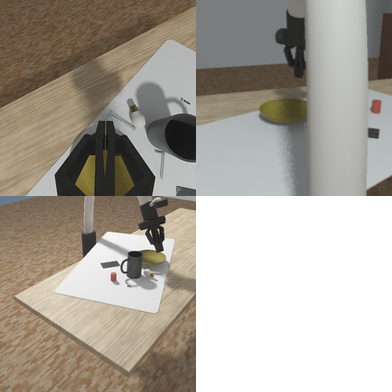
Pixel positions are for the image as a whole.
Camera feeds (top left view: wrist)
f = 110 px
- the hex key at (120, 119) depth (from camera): 27 cm.
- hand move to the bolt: 19 cm right / 2 cm up / 9 cm forward.
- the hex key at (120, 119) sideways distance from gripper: 3 cm right.
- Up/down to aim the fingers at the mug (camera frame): Down.
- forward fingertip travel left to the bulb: 6 cm.
